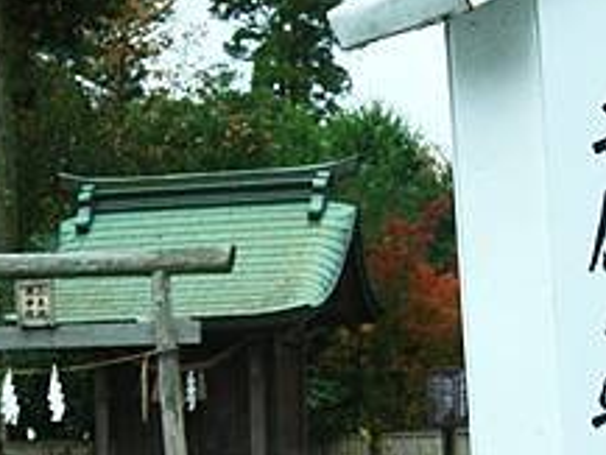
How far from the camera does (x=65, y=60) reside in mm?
20379

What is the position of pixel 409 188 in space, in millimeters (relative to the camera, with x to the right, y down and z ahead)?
(1325, -486, 22339)

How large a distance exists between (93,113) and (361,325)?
5775mm

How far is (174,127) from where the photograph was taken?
20.3 meters

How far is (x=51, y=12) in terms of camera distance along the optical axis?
17981 mm

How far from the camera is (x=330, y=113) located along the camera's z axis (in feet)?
80.6

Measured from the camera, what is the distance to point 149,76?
2227cm

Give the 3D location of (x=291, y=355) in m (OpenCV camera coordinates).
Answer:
(-0.09, 1.03, 14.28)

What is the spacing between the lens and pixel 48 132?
19464mm

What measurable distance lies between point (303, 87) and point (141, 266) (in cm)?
1260

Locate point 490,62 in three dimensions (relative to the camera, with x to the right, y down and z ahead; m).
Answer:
(0.23, -0.20, 2.20)

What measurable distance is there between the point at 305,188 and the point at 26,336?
3346 millimetres

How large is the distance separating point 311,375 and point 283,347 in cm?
354

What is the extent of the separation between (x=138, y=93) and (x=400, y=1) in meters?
20.3

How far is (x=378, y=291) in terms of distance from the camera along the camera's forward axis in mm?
17378

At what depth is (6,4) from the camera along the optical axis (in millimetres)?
17561

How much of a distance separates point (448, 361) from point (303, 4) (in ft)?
23.9

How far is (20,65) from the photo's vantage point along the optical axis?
18.4 meters
